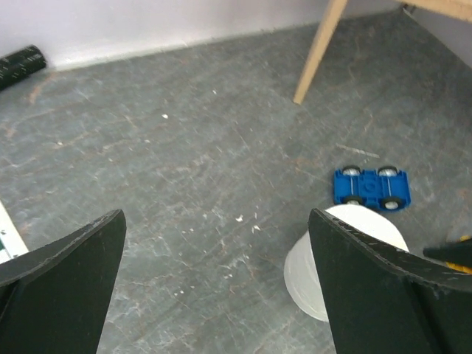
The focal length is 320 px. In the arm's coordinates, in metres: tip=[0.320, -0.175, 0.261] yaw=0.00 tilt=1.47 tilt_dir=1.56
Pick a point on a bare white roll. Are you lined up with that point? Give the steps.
Bare white roll: at (355, 215)
Where the gripper would land, going straight down: (198, 317)
Error right in the picture ≈ 0.155 m
Error up in the picture ≈ 0.082 m
Picture right, in the arm's axes = (cos(yaw), sin(yaw)) = (cos(0.00), sin(0.00)) = (1.000, 0.000)
Picture up, in the arm's axes = (-sin(yaw), cos(yaw)) = (0.000, 1.000)
Move = error right · picture right + error up · picture up = 0.155 · (1.000, 0.000) + 0.082 · (0.000, 1.000) = (0.155, 0.082) m
Goal = tip + move = (0.320, -0.175) + (0.155, 0.082) = (0.475, -0.093) m
Length of the move = √(0.155² + 0.082²) = 0.175 m
Lined up (within 0.02 m)? 0.175 ≥ 0.02, so no
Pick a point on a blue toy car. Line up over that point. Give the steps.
Blue toy car: at (371, 188)
Where the gripper would land, going straight down: (198, 317)
Error right in the picture ≈ 0.232 m
Error up in the picture ≈ 0.164 m
Picture right, in the arm's axes = (cos(yaw), sin(yaw)) = (cos(0.00), sin(0.00)) = (1.000, 0.000)
Picture up, in the arm's axes = (-sin(yaw), cos(yaw)) = (0.000, 1.000)
Move = error right · picture right + error up · picture up = 0.232 · (1.000, 0.000) + 0.164 · (0.000, 1.000) = (0.232, 0.164) m
Goal = tip + move = (0.320, -0.175) + (0.232, 0.164) = (0.552, -0.011) m
Length of the move = √(0.232² + 0.164²) = 0.284 m
Lined up already (within 0.02 m)? 0.284 ≥ 0.02, so no
